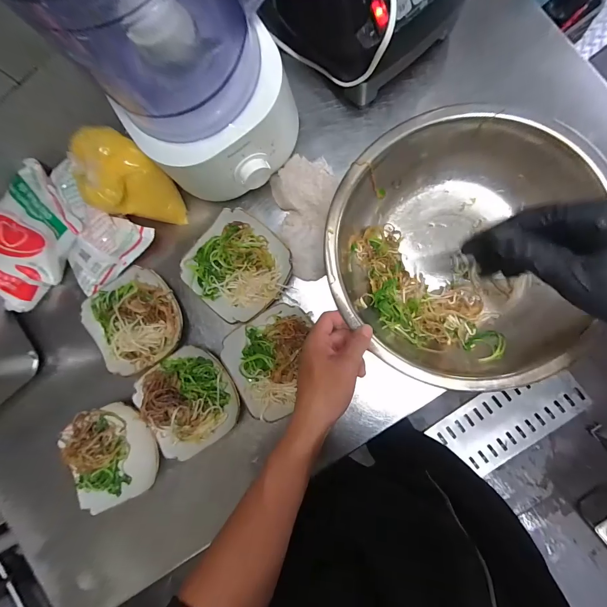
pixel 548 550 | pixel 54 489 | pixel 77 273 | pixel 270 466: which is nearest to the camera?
pixel 270 466

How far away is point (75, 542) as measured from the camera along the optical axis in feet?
1.683

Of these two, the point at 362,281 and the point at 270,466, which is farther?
the point at 362,281

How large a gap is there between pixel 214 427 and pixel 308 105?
0.484 metres

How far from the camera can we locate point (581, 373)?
112.3cm

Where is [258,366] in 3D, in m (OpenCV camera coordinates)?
(-0.061, 0.087, 0.442)

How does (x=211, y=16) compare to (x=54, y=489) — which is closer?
(x=211, y=16)

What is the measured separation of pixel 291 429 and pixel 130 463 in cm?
31.5

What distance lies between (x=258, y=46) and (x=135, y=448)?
554 millimetres

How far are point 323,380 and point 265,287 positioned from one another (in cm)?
17.9

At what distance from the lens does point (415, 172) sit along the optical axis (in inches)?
17.05

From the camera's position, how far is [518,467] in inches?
46.31

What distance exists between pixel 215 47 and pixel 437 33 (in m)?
0.299

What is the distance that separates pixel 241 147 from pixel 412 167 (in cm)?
22.4

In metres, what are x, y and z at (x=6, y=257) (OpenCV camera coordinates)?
(-0.450, -0.070, 0.491)

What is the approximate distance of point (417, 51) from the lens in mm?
427

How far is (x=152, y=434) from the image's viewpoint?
0.465m

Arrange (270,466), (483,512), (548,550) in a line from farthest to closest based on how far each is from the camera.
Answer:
(548,550) → (483,512) → (270,466)

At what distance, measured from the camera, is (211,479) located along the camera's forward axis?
47.9cm

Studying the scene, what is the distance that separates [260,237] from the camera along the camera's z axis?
45.9 centimetres

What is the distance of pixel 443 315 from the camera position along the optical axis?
41.3cm

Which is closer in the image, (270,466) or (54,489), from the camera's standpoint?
(270,466)

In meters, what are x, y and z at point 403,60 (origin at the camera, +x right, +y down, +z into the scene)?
(0.131, -0.320, 0.425)
